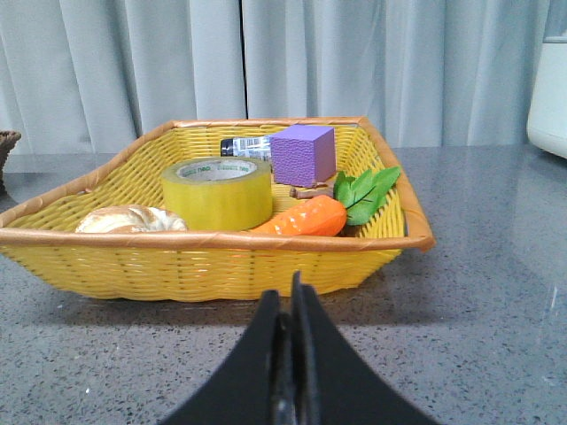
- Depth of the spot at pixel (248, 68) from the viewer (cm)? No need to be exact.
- around 72 cm
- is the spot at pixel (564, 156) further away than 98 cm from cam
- no
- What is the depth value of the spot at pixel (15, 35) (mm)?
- around 722 mm
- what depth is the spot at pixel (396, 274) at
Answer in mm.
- around 345 mm
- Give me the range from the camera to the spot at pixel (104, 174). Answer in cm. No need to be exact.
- around 45 cm
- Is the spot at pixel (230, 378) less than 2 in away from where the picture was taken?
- no
